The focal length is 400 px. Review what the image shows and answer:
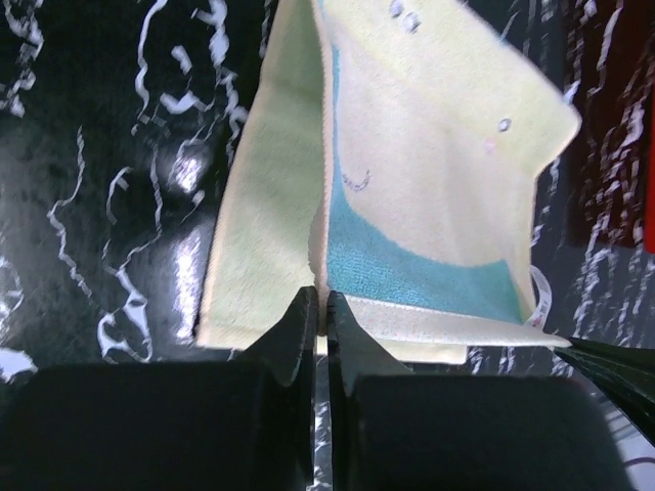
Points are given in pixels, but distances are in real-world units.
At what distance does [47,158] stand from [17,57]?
0.133 feet

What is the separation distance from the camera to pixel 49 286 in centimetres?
19.1

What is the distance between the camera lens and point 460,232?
271 mm

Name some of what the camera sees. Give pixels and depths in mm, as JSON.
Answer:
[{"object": "towel", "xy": [409, 184], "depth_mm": 246}]

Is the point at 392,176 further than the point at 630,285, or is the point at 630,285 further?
the point at 630,285

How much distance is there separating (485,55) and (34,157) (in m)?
0.27

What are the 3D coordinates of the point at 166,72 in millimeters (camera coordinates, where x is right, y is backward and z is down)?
(-78, -190, -85)

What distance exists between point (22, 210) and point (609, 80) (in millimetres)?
459

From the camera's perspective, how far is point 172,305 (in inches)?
8.77

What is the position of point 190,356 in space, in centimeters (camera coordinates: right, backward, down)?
(-8.1, -23.4, 6.3)

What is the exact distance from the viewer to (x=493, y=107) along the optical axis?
0.28 m

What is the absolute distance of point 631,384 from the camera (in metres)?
0.22

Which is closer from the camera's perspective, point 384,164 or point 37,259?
point 37,259

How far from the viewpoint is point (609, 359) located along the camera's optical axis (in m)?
0.24

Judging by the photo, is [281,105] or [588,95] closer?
[281,105]

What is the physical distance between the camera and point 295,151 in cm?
23.2

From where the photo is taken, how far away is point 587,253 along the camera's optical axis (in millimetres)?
430

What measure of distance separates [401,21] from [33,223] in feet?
0.73
